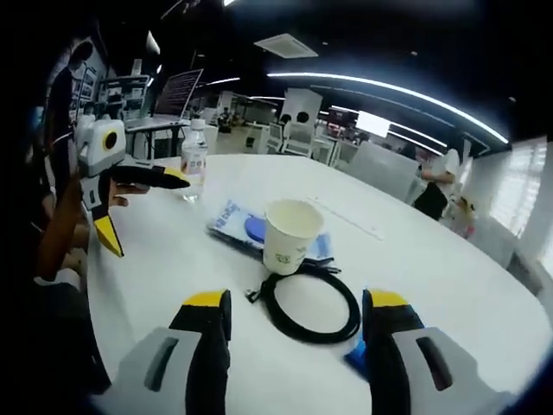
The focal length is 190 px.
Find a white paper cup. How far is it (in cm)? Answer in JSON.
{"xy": [295, 222], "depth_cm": 23.5}
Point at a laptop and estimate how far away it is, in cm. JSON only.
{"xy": [179, 86], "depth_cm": 56.5}
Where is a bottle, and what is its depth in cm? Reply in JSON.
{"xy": [194, 146], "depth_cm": 31.2}
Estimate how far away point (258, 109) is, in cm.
437.9
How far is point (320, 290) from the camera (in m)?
0.250
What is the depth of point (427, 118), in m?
3.265
